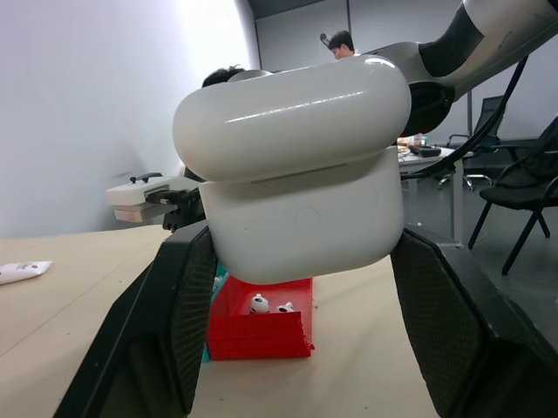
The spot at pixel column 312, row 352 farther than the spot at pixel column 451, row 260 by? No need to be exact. 0.18 m
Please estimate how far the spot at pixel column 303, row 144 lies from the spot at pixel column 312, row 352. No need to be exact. 0.22 m
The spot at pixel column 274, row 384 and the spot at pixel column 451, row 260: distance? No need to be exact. 0.19 m
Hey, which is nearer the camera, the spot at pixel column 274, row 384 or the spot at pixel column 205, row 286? The spot at pixel column 205, row 286
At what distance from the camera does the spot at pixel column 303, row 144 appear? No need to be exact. 0.07 m
